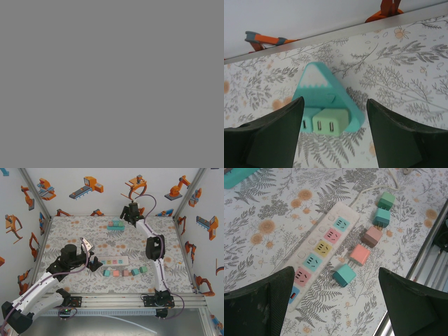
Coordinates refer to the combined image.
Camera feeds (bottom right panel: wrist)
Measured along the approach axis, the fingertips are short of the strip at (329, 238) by 16.8 cm.
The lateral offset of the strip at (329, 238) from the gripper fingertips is 1.7 cm to the left.
